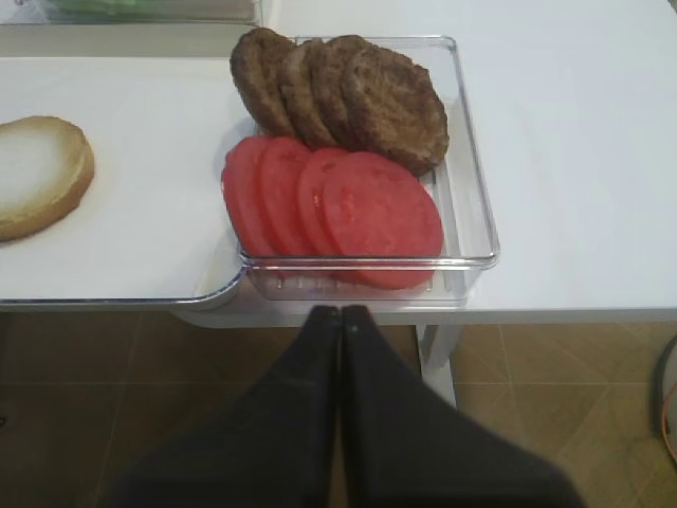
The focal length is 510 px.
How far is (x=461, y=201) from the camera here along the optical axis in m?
0.336

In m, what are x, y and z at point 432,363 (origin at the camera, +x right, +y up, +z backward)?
(0.181, -0.250, -1.032)

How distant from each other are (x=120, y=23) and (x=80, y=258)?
20.9 cm

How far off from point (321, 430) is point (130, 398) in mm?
1112

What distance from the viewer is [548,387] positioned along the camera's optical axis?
40.67 inches

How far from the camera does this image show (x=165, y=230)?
12.71 inches

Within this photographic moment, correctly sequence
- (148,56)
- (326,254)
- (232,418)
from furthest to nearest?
(148,56)
(326,254)
(232,418)

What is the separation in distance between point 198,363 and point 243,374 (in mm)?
100

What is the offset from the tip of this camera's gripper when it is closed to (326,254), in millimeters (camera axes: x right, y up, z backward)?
(-7, 17, -148)

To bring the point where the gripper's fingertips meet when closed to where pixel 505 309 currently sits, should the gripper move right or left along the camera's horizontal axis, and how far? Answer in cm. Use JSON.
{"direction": "right", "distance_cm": 9.4}

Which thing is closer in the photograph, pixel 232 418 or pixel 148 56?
pixel 232 418

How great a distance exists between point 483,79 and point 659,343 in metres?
0.933

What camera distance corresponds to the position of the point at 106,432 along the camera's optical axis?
101.4cm

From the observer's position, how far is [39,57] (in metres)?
0.427

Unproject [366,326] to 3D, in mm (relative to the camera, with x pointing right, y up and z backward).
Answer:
(5, -18, -105)

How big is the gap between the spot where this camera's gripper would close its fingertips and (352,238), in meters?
0.158

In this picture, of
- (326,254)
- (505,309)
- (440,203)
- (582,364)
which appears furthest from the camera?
(582,364)

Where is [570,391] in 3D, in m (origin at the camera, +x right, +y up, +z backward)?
(0.454, -0.302, -1.030)

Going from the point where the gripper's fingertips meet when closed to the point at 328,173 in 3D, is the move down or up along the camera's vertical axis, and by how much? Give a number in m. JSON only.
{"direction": "up", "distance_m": 0.062}

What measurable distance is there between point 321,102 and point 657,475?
997 millimetres

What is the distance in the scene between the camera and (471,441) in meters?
0.063

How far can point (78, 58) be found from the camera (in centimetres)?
42.6

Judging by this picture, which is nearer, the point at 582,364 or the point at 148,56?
the point at 148,56

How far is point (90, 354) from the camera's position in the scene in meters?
1.103

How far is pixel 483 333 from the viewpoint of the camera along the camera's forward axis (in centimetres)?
110.3

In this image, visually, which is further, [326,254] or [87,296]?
[87,296]

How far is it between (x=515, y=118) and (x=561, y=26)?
0.135 metres
